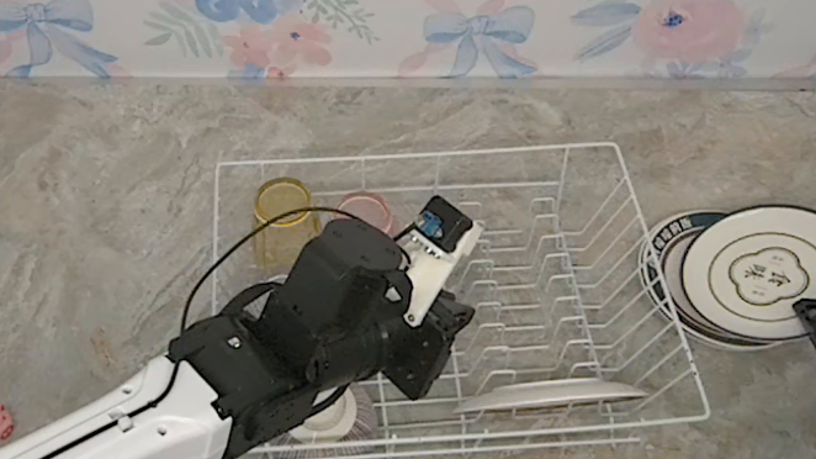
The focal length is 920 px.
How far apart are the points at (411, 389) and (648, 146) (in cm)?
60.9
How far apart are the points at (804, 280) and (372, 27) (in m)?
0.590
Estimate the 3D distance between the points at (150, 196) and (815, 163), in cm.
82.5
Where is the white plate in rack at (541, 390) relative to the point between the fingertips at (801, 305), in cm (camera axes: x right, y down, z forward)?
-28.4, 6.1, -10.7
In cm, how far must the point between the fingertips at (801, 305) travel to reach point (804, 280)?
2.9
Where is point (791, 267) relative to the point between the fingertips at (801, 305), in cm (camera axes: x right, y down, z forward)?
0.5, -3.6, 3.1
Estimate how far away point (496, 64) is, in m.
1.253
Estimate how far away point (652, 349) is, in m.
0.899
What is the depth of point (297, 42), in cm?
121.8
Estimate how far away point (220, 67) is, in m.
1.246
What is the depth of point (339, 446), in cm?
85.0
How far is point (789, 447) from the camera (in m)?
0.921
